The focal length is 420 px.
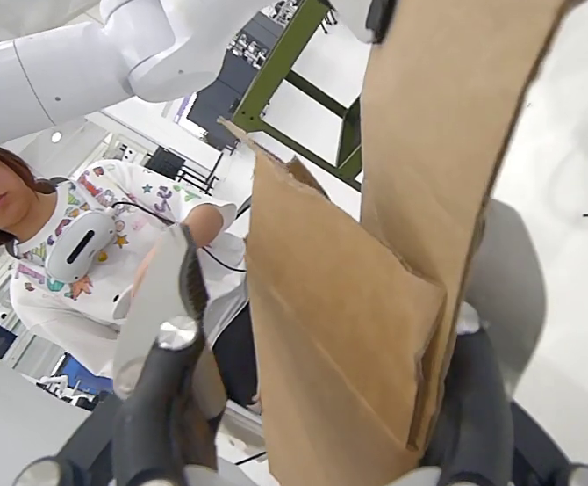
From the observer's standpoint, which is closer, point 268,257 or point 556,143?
point 268,257

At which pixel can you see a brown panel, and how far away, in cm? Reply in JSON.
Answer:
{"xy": [346, 322], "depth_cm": 9.8}

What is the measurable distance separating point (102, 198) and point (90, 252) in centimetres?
12.0

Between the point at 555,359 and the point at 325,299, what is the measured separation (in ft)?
0.600

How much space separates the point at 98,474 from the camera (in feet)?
0.241

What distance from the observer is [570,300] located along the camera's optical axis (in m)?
0.220

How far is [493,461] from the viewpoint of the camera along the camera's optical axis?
6.1cm

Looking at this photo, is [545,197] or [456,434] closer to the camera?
[456,434]

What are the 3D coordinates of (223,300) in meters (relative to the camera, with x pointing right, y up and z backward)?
(-0.140, -0.110, -0.871)

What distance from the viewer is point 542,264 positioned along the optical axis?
0.247m

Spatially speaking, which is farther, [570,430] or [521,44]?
[570,430]

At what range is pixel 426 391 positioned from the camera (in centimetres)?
8.2

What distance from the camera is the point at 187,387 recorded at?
0.276 ft

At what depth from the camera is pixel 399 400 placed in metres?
0.088

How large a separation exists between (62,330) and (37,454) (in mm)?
510

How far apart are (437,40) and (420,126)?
0.052 feet

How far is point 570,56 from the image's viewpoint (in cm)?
29.2

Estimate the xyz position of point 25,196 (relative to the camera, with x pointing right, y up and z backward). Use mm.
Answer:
(-508, 91, -823)
